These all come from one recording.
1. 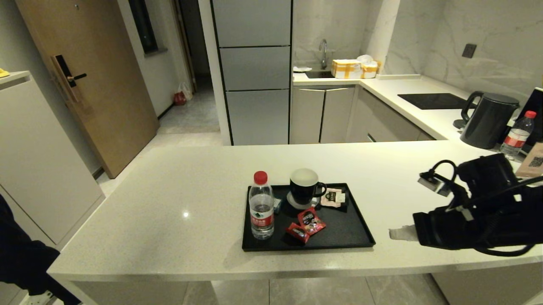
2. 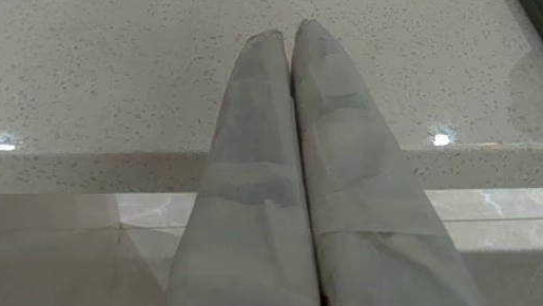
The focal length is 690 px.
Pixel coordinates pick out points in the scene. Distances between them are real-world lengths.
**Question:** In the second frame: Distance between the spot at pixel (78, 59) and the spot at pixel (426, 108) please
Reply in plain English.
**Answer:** The straight-line distance between the spot at pixel (78, 59) and the spot at pixel (426, 108) is 0.246m.

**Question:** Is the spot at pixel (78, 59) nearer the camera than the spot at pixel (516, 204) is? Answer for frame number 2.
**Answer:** yes

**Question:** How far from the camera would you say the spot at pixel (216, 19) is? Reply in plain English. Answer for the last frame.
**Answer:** Relative to the camera, the spot at pixel (216, 19) sits at a depth of 0.531m.

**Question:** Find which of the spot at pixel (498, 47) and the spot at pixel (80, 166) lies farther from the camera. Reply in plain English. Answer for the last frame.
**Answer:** Comparing the spot at pixel (498, 47) with the spot at pixel (80, 166), the object at greater depth is the spot at pixel (498, 47).

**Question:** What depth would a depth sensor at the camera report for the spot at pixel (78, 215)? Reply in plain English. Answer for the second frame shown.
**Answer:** The z-distance from the camera to the spot at pixel (78, 215) is 1.089m.

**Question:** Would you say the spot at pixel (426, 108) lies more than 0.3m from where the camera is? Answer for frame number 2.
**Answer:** yes

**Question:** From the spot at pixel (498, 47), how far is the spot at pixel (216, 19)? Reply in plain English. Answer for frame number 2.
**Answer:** distance from the spot at pixel (498, 47) to the spot at pixel (216, 19) is roughly 0.213m

